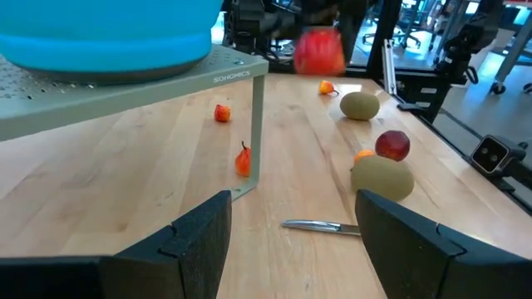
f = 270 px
To move the red fruit at <392, 144> toward the frame edge it is already nearest, should the wrist yaw left or right? left
Moving sideways, through which edge could the red fruit at <392, 144> leave the frame only after the longer trip: right or left? left
